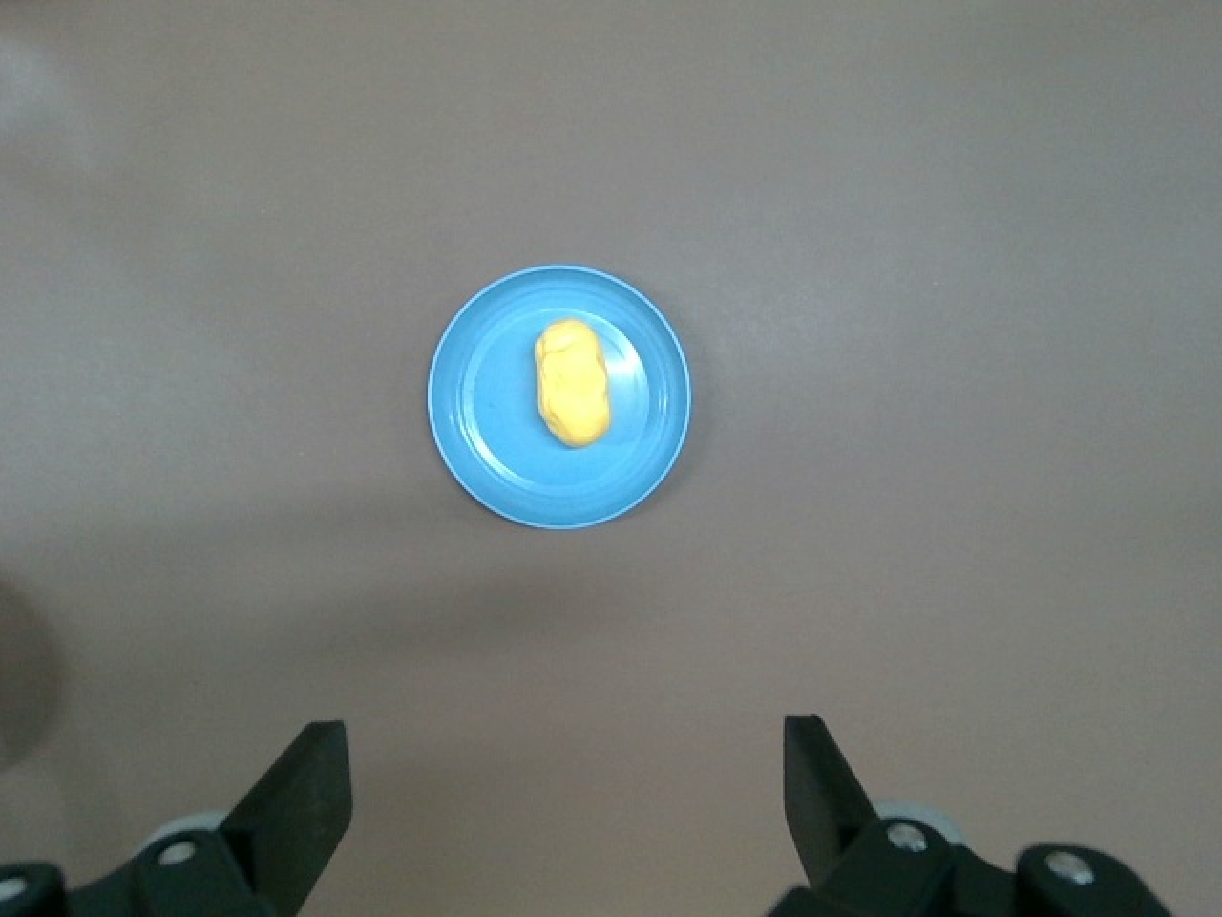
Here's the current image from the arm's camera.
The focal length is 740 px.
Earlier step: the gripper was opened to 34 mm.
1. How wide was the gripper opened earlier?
The gripper was opened to 34 mm.
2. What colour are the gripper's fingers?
The gripper's fingers are black.
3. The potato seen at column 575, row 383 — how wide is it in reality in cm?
5.0
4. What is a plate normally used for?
Serving or holding food.
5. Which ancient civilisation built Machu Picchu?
Machu Picchu was built by the Inca.
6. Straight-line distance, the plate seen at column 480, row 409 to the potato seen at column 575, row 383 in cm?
9.3
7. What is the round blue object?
It is a plate.
